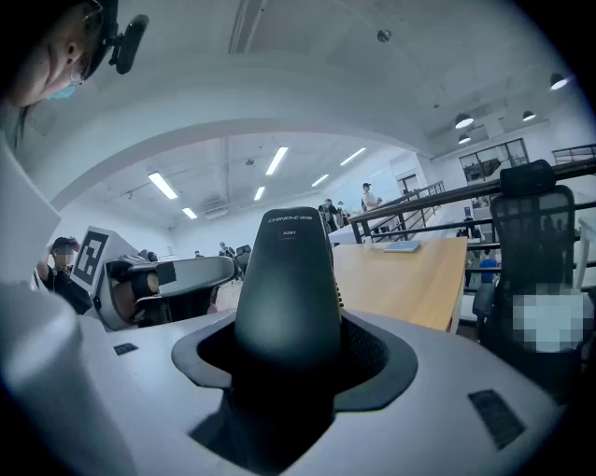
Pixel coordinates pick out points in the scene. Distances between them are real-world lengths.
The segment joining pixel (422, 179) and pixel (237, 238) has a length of 7.32 m.
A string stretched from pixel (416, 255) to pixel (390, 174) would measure 5.28 m.
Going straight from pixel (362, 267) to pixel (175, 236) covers 6.59 m.
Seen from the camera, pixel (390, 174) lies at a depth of 4.44 m.
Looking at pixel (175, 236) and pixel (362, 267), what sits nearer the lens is pixel (362, 267).
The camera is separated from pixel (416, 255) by 0.66 m.
